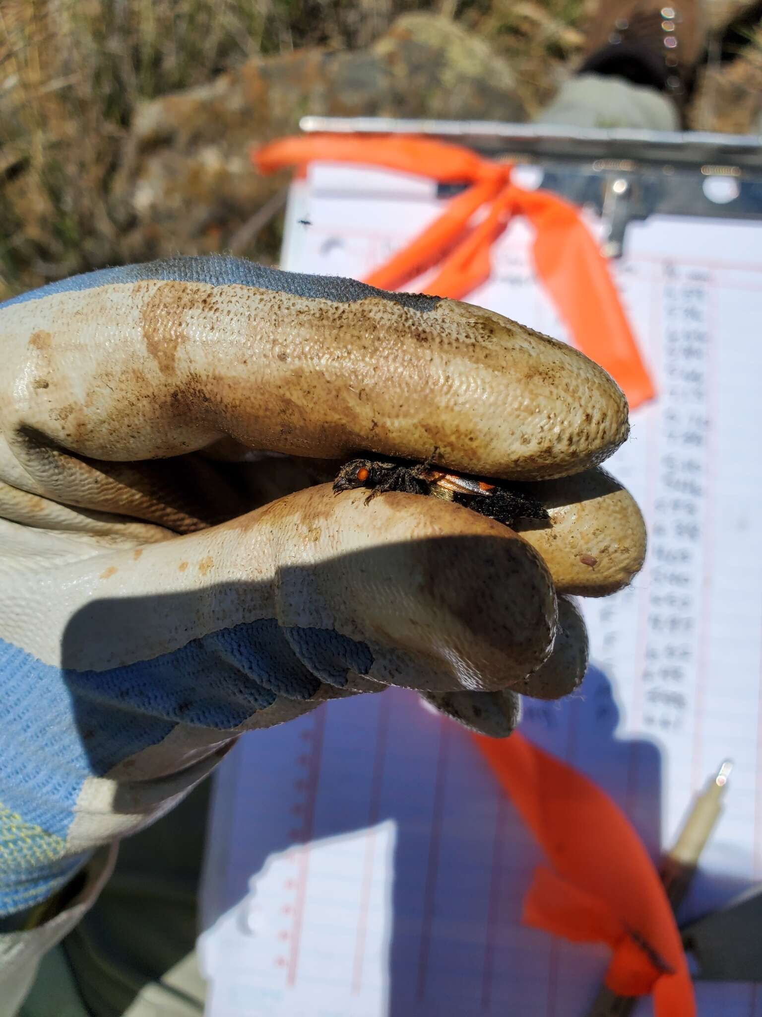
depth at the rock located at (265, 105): 52.2 centimeters
